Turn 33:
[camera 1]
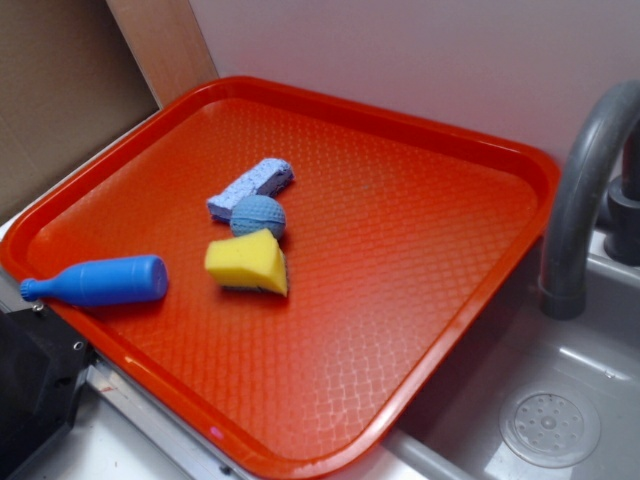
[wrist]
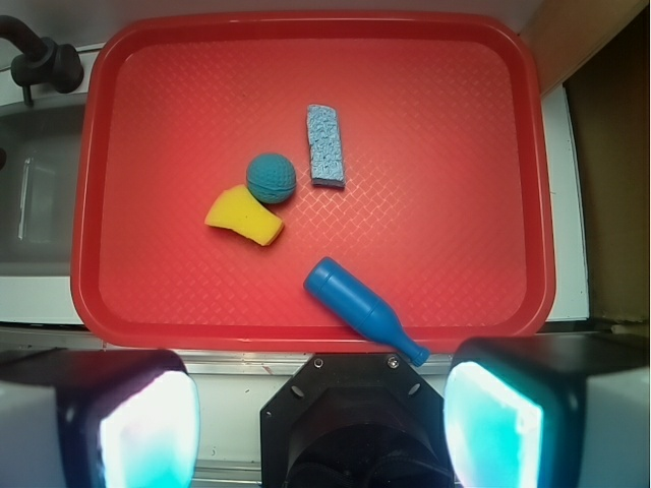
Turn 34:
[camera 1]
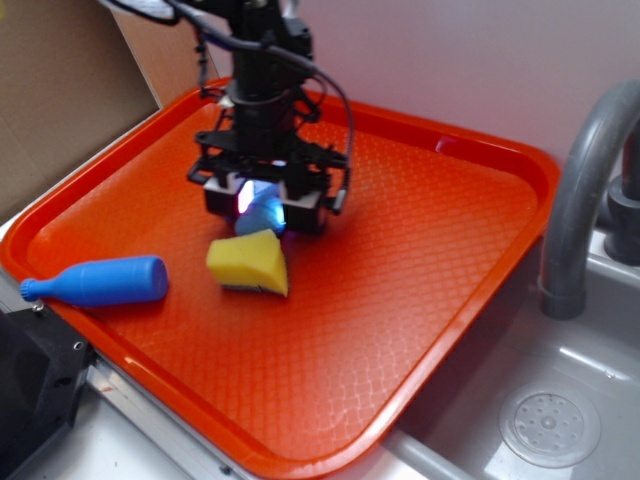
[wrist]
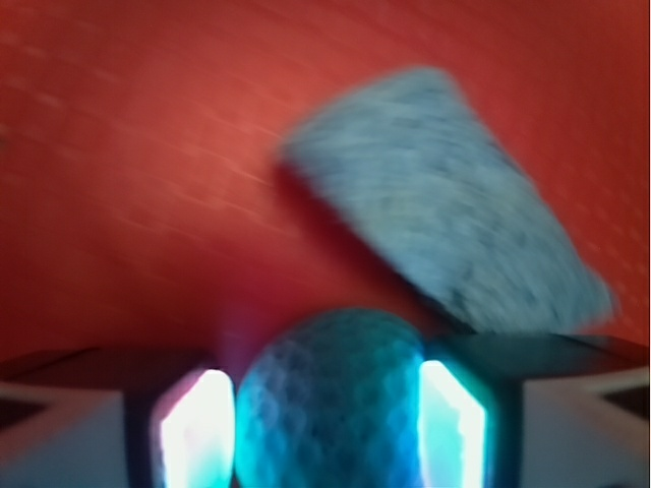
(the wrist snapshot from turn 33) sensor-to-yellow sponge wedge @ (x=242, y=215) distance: 27.1cm
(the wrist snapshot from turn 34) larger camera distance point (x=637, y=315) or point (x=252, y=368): point (x=637, y=315)
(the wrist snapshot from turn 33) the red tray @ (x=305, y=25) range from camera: 30.9cm
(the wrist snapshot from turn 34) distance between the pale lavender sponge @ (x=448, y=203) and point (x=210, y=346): 6.0cm
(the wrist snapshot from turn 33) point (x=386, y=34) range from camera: 31.1cm
